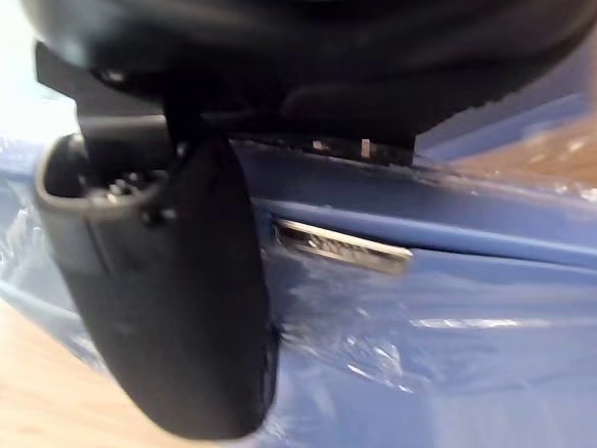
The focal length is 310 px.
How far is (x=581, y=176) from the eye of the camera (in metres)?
0.11

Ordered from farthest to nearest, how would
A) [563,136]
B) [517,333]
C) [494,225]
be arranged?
[563,136]
[517,333]
[494,225]

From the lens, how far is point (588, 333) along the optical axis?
7.9 centimetres

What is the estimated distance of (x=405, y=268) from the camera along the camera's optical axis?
0.07m

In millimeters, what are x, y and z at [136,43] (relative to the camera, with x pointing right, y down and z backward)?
(-19, -21, -36)

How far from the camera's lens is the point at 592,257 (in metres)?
0.06

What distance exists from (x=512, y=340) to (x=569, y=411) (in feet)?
0.17

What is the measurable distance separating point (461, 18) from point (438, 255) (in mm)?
44

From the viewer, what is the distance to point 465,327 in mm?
82

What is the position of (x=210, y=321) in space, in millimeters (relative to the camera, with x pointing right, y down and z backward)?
(-14, 16, -51)

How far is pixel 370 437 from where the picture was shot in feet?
0.47

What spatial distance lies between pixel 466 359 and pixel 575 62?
11.4cm

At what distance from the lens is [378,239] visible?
0.213 feet

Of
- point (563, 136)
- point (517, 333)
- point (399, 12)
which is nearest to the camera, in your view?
point (399, 12)

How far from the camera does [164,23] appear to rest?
0.03 meters

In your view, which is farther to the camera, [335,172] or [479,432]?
[479,432]

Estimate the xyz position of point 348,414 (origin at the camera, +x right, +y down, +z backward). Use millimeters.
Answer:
(23, 87, -140)

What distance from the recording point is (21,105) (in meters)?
0.09

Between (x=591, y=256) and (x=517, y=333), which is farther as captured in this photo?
(x=517, y=333)

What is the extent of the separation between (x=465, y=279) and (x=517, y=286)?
0.01m

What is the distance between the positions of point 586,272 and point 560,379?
0.05 meters

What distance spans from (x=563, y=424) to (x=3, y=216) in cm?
21.8
